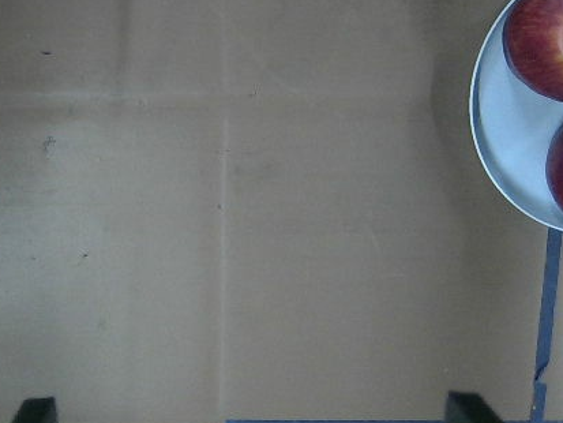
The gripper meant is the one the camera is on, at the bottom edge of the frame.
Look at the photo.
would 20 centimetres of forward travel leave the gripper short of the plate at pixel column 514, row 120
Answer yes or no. Yes
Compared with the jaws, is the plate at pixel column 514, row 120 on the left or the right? Right
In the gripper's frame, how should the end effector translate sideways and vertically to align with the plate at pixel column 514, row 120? Right 19.5 centimetres, up 7.4 centimetres
